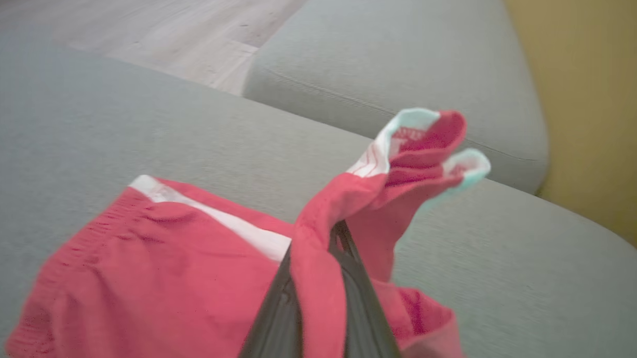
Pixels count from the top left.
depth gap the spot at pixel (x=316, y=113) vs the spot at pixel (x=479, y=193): 0.157 m.
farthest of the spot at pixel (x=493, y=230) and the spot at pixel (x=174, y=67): The spot at pixel (x=174, y=67).
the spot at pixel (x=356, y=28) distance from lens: 0.502 m.
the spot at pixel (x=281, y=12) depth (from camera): 1.359 m.
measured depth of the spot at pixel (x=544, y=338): 0.181 m.
